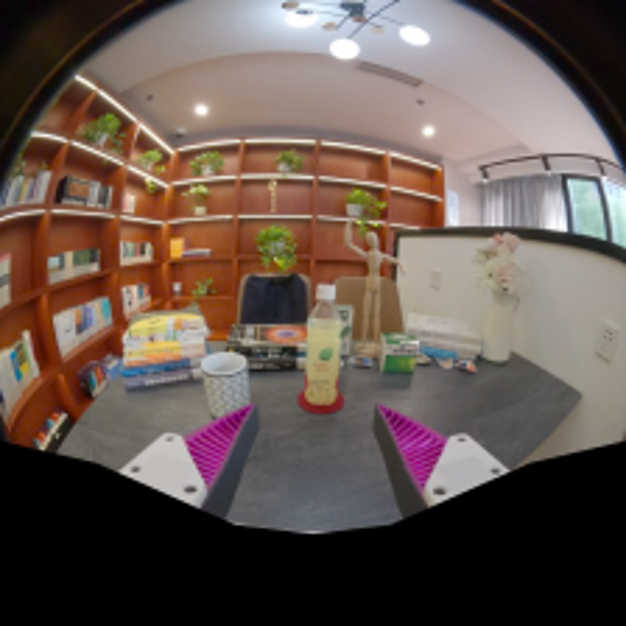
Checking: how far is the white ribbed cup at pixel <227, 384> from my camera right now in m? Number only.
0.35
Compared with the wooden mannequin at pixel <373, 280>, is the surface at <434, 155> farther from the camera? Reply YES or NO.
YES.
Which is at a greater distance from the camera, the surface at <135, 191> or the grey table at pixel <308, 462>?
surface at <135, 191>
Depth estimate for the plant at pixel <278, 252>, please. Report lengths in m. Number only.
2.42
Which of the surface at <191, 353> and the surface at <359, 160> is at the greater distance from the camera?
surface at <359, 160>
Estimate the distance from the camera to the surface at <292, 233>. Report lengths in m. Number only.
2.58
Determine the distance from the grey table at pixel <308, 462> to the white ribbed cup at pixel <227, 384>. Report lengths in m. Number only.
0.17
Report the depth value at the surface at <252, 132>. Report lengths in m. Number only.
2.08
